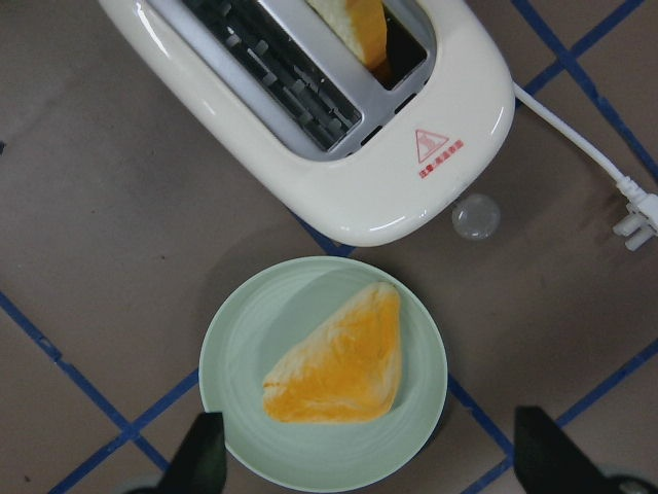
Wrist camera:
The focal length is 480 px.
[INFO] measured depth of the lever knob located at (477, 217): 38.3 centimetres.
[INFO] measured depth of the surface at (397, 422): 39.9 centimetres.
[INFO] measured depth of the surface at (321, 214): 24.3 centimetres.
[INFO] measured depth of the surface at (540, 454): 12.7 centimetres.
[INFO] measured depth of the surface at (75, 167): 38.2 centimetres.
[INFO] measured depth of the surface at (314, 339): 36.6 centimetres.
